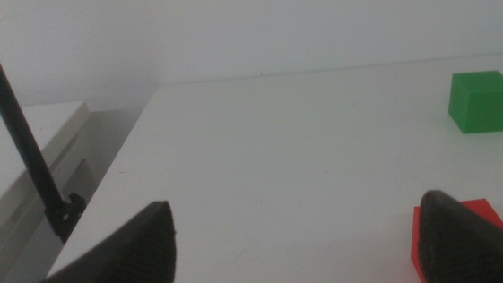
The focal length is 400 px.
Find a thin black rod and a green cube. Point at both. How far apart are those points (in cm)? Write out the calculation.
Thin black rod: pixel (37, 167), depth: about 43.2 cm
Green cube: pixel (483, 102), depth: about 43.5 cm
Gap in the image plane: about 48.0 cm
Depth gap = 43.5 - 43.2 = 0.3 cm
Total distance = sqrt(gap in the image plane^2 + depth gap^2) = sqrt(48.0^2 + 0.3^2) = 48.0 cm
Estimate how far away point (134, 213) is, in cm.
38.5
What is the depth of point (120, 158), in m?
0.475
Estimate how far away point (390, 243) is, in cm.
32.6
